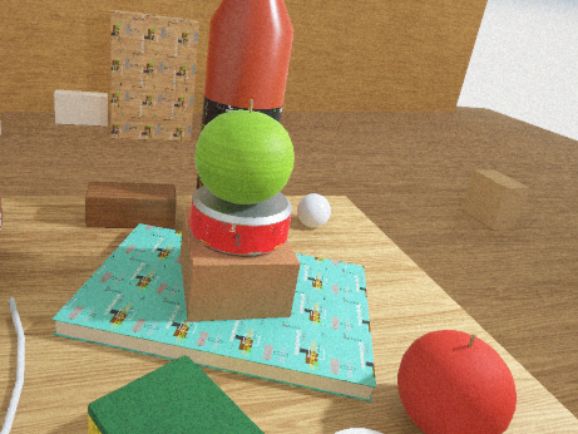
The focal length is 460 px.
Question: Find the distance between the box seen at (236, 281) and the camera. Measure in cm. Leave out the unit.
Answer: 36.3

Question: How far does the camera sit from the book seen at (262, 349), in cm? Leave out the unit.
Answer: 35.6

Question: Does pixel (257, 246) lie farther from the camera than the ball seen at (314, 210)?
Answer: no

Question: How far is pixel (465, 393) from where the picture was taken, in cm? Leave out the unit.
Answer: 29.2

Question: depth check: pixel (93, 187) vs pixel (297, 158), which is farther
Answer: pixel (297, 158)

